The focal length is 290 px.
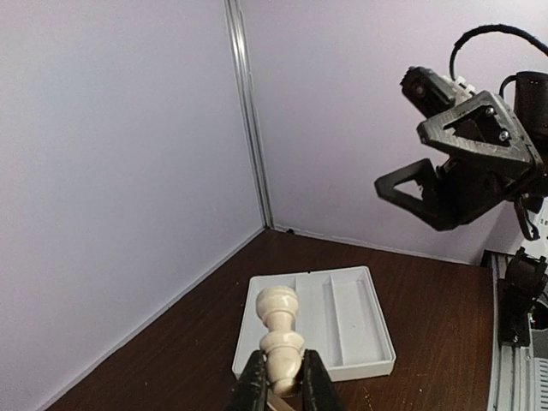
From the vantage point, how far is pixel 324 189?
85.4 centimetres

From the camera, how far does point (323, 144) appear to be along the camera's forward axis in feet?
2.592

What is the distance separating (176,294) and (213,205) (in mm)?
265

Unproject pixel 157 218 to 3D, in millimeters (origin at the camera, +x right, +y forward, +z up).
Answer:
(-297, 648, -12)

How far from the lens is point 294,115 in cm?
79.8

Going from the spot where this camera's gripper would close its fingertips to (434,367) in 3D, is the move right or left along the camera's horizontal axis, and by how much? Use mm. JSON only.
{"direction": "right", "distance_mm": 265}

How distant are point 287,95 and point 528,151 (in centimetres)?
72.0

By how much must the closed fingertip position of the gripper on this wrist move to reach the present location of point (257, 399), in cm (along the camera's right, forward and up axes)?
(-0.7, -2.9, 0.5)

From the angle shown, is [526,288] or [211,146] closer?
[526,288]

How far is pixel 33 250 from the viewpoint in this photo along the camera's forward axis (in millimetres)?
400

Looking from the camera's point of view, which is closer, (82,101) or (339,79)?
(82,101)

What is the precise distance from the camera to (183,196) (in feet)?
2.319

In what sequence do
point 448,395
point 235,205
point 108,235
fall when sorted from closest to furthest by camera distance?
point 448,395 < point 108,235 < point 235,205

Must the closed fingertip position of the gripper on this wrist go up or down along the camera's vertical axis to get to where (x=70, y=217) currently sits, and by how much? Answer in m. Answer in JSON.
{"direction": "up", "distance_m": 0.045}

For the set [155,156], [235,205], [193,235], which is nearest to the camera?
[155,156]

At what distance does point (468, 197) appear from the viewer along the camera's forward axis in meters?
0.206

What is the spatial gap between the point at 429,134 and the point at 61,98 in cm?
59.8

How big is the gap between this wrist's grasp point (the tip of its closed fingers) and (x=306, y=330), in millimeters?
485

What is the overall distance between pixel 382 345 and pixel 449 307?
184 millimetres

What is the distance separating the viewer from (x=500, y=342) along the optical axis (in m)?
0.402

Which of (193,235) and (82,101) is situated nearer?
(82,101)

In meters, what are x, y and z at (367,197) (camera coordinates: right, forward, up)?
(0.241, 0.787, 0.047)

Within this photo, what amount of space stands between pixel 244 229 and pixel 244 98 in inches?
16.23

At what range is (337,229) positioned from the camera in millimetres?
894

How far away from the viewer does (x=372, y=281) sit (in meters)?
0.648

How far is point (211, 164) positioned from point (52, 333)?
58.6cm

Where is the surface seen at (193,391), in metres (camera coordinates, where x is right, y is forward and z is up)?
(-0.160, 0.435, -0.319)
